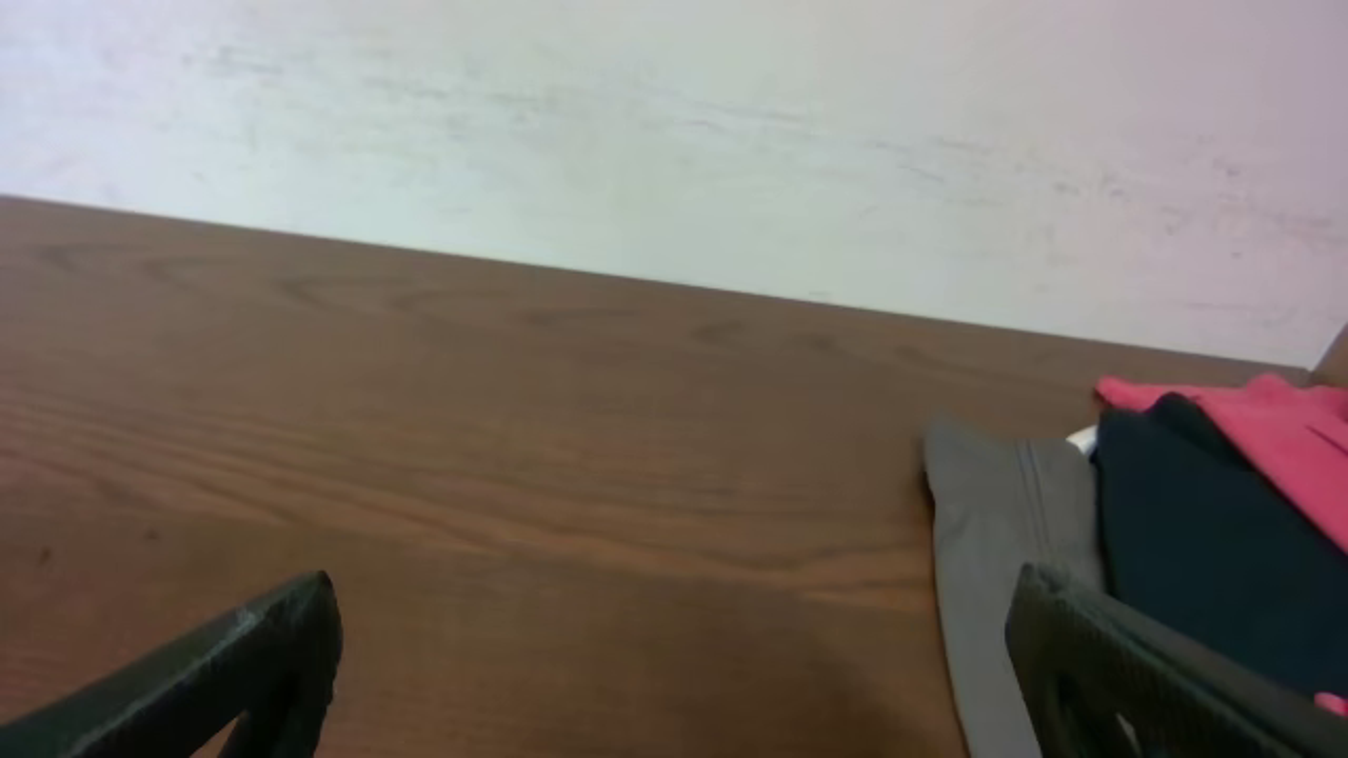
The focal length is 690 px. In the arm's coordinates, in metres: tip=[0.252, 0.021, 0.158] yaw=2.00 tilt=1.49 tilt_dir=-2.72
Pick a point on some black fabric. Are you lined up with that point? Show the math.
Black fabric: pixel (1224, 565)
Where the gripper would land if lowered vertically: below the picture
Error right in the picture ~ 0.273 m
Error up in the picture ~ 0.172 m
Picture right, in the arm's axes = (cos(yaw), sin(yaw)) = (cos(2.00), sin(2.00)) = (-0.416, 0.909)
Picture up, in the arm's axes = (-sin(yaw), cos(yaw)) = (-0.909, -0.416)
Move = error right * picture right + error up * picture up = 0.273 * (-0.416, 0.909) + 0.172 * (-0.909, -0.416) = (-0.270, 0.177) m
Target = tip + move = (0.252, 0.021) + (-0.270, 0.177) = (-0.018, 0.198) m
Length of the move = sqrt((-0.270)**2 + 0.177**2) = 0.323 m
Lined up (within 0.02 m)? 0.323 >= 0.02, so no
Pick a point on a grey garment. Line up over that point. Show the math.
Grey garment: pixel (1014, 487)
Where the gripper would land if lowered vertically: below the picture
Error right in the picture ~ 0.199 m
Error up in the picture ~ 0.230 m
Picture right, in the arm's axes = (cos(yaw), sin(yaw)) = (cos(2.00), sin(2.00)) = (-0.416, 0.909)
Picture up, in the arm's axes = (-sin(yaw), cos(yaw)) = (-0.909, -0.416)
Move = error right * picture right + error up * picture up = 0.199 * (-0.416, 0.909) + 0.230 * (-0.909, -0.416) = (-0.292, 0.085) m
Target = tip + move = (0.252, 0.021) + (-0.292, 0.085) = (-0.040, 0.106) m
Length of the move = sqrt((-0.292)**2 + 0.085**2) = 0.304 m
Lined up before moving (within 0.02 m)? 0.304 >= 0.02, so no
